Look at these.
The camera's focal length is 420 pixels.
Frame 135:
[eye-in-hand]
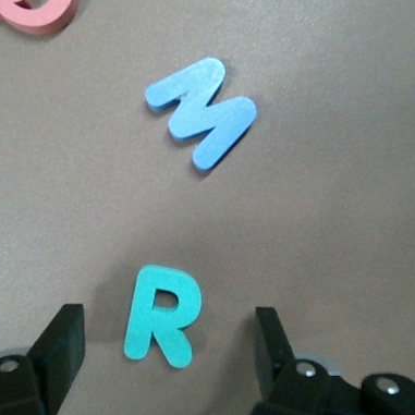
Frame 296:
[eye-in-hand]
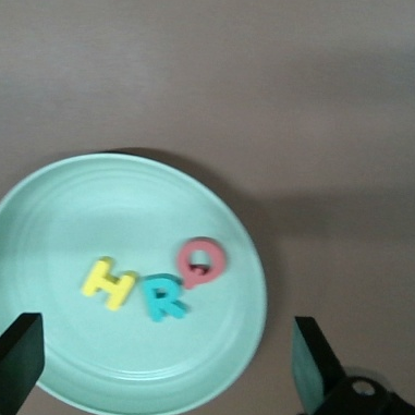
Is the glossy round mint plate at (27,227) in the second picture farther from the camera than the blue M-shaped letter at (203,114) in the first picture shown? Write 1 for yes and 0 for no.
1
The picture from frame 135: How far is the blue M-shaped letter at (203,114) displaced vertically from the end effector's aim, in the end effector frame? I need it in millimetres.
Up by 86 millimetres.
